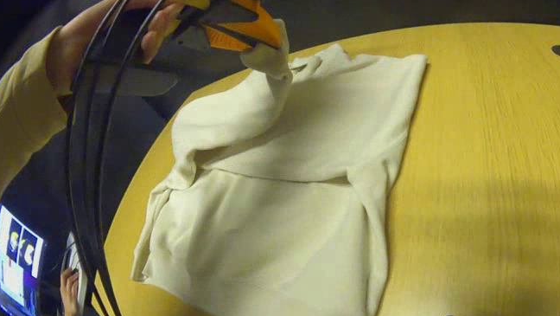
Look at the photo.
Depth estimate for the spot at column 486, row 89, please. [inches]

10.2 inches

the depth at the spot at column 502, row 22, in inches?

13.9 inches

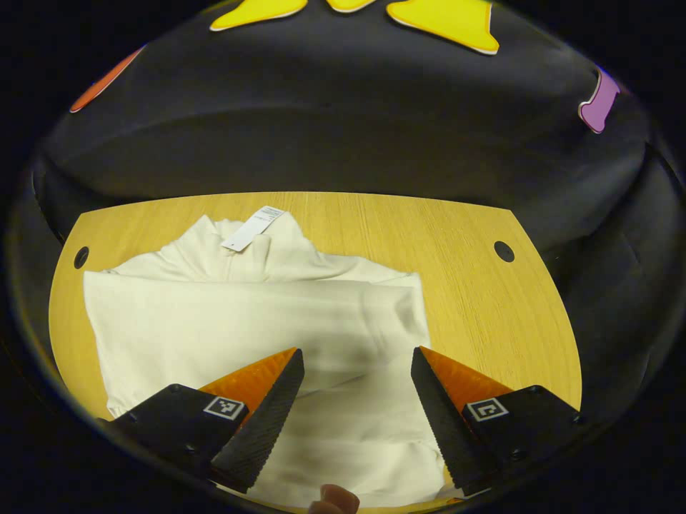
Depth estimate for the spot at column 180, row 344, please. [inches]

7.0 inches

the depth at the spot at column 451, row 374, in inches?

3.7 inches

